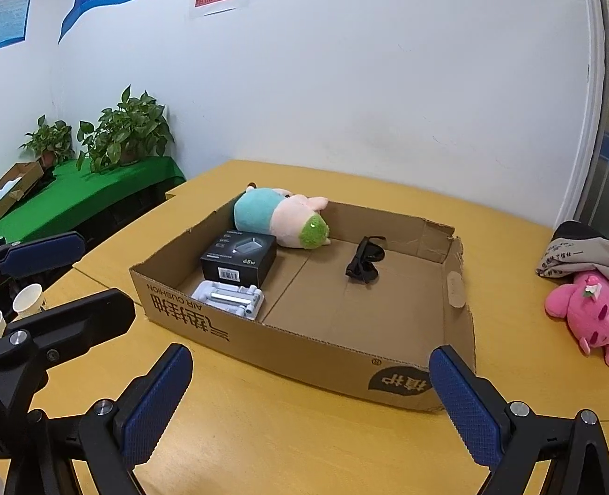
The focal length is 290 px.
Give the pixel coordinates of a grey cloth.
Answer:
(591, 250)

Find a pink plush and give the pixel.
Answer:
(593, 311)

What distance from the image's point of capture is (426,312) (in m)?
0.412

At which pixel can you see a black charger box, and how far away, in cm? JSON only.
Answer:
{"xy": [239, 255], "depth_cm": 44.3}

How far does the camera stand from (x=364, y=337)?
37.1 centimetres

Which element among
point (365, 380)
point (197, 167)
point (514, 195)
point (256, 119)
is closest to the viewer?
point (365, 380)

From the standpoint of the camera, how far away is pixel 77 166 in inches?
35.92

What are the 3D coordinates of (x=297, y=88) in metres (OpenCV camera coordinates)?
(-0.027, -0.548, 0.884)

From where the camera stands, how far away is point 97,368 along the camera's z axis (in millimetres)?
296

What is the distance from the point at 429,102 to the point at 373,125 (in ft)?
0.666

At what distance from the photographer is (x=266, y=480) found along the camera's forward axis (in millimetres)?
211

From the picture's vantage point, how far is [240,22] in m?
0.801

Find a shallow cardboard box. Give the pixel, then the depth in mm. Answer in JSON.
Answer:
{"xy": [295, 351], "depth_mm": 286}

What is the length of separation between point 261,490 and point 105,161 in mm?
1382

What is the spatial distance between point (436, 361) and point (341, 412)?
0.766 ft

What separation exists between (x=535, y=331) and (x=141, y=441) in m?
0.559

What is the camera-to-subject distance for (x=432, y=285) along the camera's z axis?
0.469 m

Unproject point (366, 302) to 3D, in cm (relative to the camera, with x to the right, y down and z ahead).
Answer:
(9.5, 8.5, 43.0)

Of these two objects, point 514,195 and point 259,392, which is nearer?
point 259,392

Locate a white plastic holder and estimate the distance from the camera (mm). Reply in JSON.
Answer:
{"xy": [233, 297], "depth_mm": 393}

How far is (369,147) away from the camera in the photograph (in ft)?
2.989

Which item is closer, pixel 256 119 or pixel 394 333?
pixel 394 333
